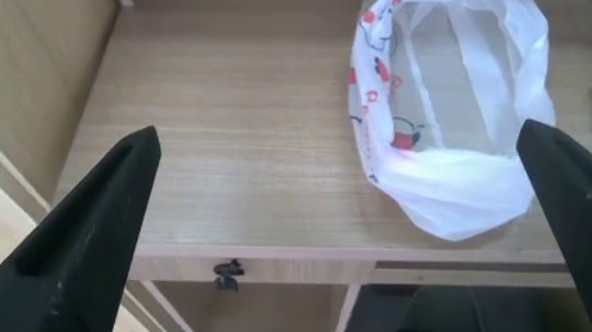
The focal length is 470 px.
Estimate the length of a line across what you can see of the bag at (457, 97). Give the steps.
True size ~ 19.9 cm
Opposite edges: (351, 107), (544, 90)
Size in the image = sqrt((544 - 351)**2 + (107 - 90)**2) = 194 px
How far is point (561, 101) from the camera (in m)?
0.525
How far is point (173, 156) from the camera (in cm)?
47.7
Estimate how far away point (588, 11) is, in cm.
61.0
